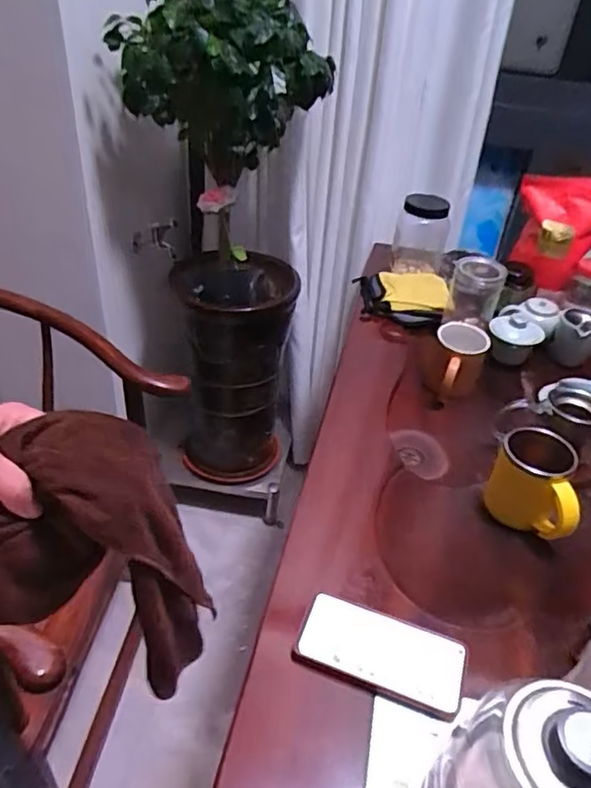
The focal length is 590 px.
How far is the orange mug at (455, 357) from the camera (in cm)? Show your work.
Edges: (454, 320), (454, 398)
True span ≈ 12.6 cm
Span in pixels = 398 - 320 = 78 px
Depth = focal length · true span / span in pixels = 590 · 12.6 / 78 = 95.3 cm
